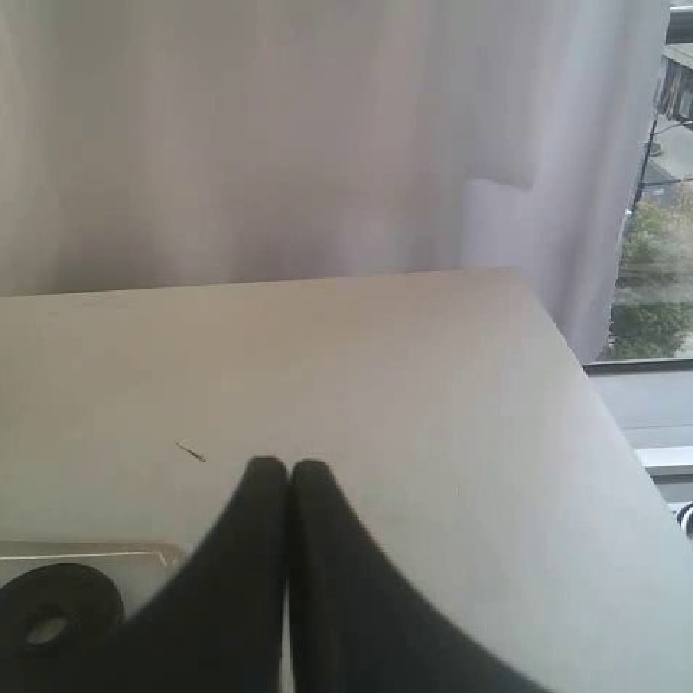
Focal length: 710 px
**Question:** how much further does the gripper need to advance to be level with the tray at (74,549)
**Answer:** It's 31.5 centimetres.

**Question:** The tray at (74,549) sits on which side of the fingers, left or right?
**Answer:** Left, judging by the image.

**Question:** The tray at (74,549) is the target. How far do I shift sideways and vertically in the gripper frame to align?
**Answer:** It's 14.6 centimetres to the left and 25.9 centimetres down in the gripper's frame.

